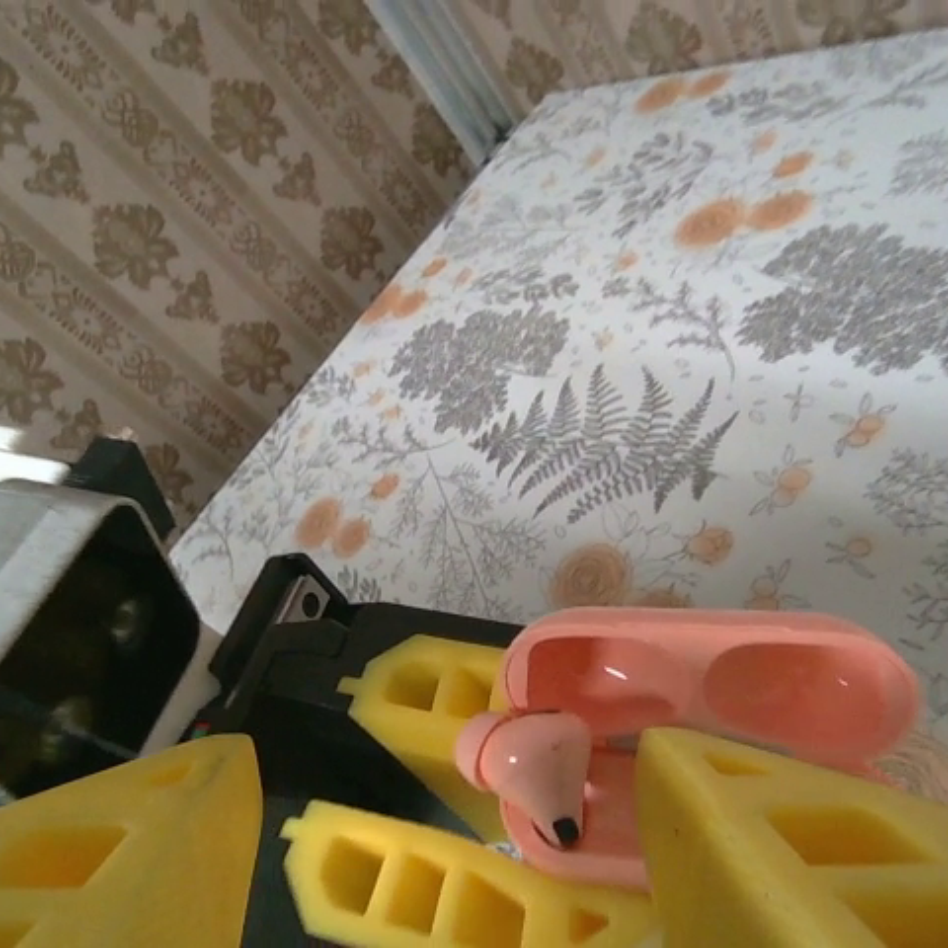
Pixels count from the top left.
Determine whether the case @ <769, 692> is within 9 centimetres of the end-effector fingertips.
Answer: yes
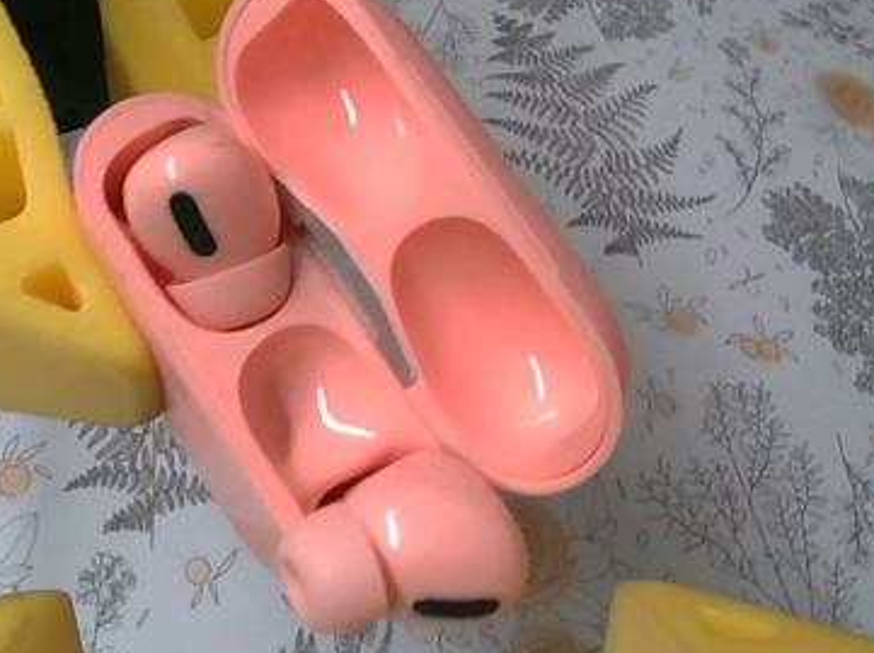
Determine whether the lid is within 2 centimetres of the end-effector fingertips.
Answer: no
